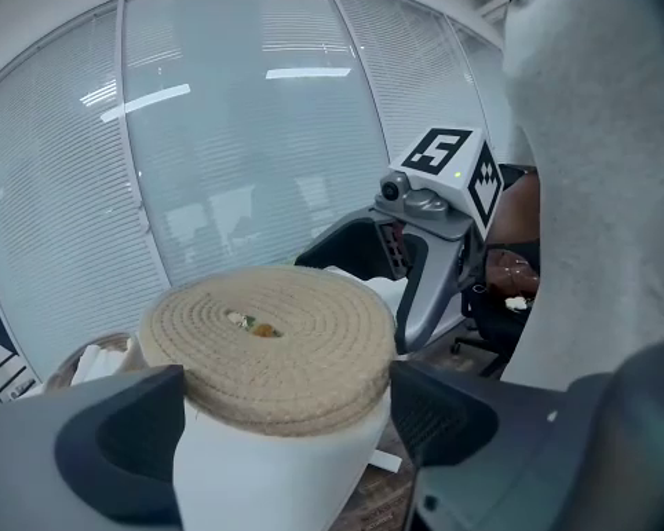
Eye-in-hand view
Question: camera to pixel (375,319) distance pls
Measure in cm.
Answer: Roughly 11.3 cm.

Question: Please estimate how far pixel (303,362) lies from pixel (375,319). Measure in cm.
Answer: roughly 4.5 cm

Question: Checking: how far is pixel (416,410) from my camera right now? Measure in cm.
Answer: It's 6.9 cm away.

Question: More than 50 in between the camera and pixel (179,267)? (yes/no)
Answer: no

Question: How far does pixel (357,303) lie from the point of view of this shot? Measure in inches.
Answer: I'd say 4.8 in.

